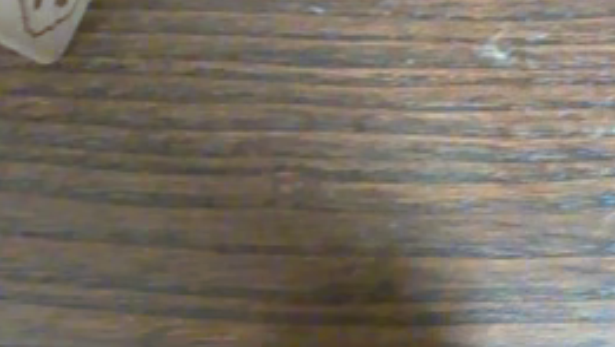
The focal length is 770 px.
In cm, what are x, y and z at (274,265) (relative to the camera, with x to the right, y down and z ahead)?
(-0.5, 1.4, 11.6)

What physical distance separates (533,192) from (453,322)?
0.02m

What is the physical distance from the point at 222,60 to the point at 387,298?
4.4 centimetres

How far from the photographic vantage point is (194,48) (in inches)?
4.60

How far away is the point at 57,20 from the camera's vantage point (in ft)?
0.35

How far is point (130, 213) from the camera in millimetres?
116

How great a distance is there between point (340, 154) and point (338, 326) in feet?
0.09

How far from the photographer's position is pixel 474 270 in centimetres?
11.6

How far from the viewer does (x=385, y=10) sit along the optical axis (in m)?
0.12

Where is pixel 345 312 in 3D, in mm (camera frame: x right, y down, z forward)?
(6, 21, 116)

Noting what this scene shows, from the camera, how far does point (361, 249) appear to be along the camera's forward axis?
0.12 meters

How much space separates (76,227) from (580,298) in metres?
0.08

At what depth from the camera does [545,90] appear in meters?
0.12

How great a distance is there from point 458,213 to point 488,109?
1.6 centimetres

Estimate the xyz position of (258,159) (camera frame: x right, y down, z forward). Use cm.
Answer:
(-0.8, -0.2, 11.6)

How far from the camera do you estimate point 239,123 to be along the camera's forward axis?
4.59 inches

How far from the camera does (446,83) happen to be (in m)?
0.12

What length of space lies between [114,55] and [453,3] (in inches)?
2.04
